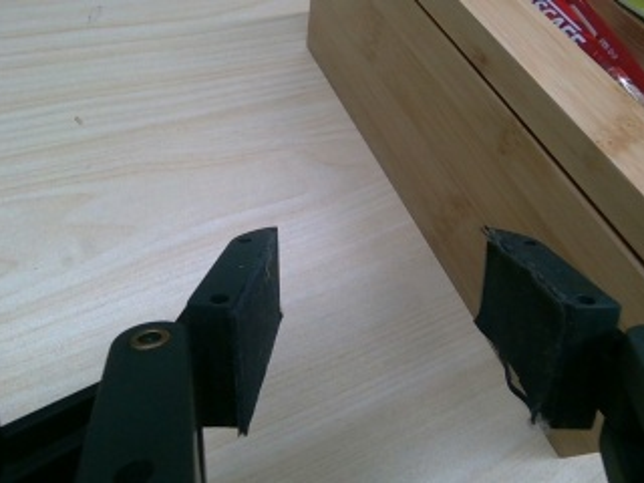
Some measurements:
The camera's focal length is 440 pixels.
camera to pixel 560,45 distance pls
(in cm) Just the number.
11.8
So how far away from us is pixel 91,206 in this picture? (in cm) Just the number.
17.9
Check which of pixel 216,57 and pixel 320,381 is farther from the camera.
pixel 216,57
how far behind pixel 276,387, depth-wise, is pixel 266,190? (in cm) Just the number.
4.2
